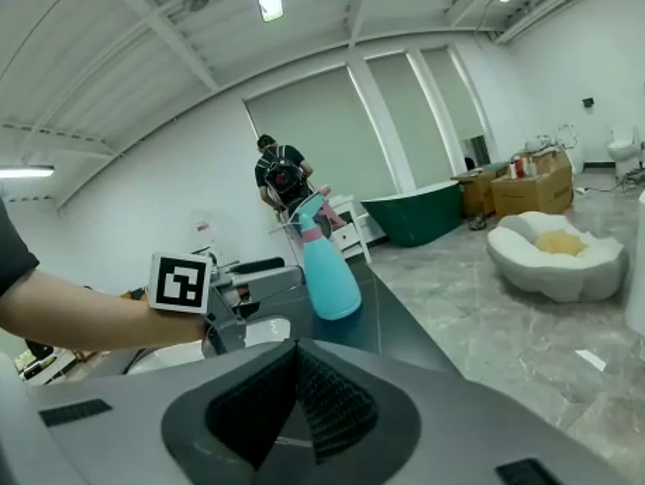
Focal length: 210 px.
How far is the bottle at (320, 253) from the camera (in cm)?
33.9
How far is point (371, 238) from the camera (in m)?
2.81
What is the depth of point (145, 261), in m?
2.97
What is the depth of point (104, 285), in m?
3.07
